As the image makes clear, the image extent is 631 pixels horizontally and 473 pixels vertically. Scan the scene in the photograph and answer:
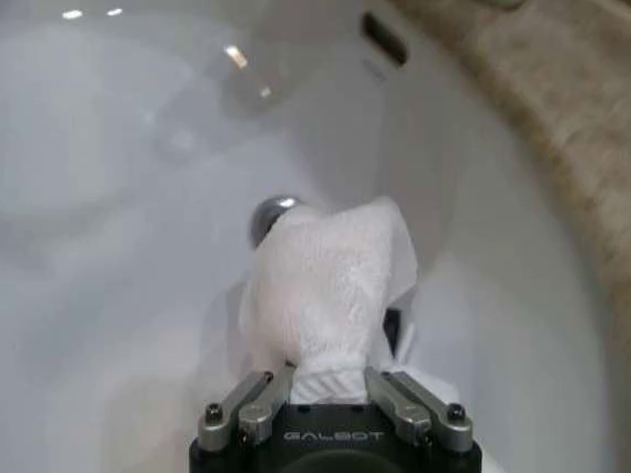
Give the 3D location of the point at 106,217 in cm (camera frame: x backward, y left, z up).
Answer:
(-28.4, 16.9, 1.2)

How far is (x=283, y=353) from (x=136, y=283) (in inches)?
6.39

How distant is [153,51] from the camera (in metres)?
0.350

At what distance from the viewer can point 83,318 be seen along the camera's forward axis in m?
0.251

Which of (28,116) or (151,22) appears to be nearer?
(28,116)

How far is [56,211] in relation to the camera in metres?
0.270

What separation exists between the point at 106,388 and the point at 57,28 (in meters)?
0.247

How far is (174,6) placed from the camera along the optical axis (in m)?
0.364

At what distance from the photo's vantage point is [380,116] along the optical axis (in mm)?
326

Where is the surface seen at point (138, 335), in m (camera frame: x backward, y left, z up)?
(-0.259, 0.131, -0.055)

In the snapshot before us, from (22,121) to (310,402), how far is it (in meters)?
0.294

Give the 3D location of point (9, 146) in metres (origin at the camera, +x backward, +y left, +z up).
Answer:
(-0.270, 0.237, 0.053)

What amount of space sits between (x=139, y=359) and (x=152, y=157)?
138 millimetres

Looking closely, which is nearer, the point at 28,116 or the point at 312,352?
the point at 312,352

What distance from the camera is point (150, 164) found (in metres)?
0.316

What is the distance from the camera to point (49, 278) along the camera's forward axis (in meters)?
0.252

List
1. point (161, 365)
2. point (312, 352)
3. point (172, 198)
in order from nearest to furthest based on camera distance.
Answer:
point (312, 352), point (161, 365), point (172, 198)

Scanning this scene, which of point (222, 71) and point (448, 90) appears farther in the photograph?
point (222, 71)

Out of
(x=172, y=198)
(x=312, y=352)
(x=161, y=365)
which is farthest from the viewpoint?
(x=172, y=198)

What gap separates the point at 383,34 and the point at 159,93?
0.211 metres

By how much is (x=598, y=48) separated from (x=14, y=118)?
442 mm

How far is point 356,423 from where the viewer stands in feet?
0.416

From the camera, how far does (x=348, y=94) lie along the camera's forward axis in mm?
344
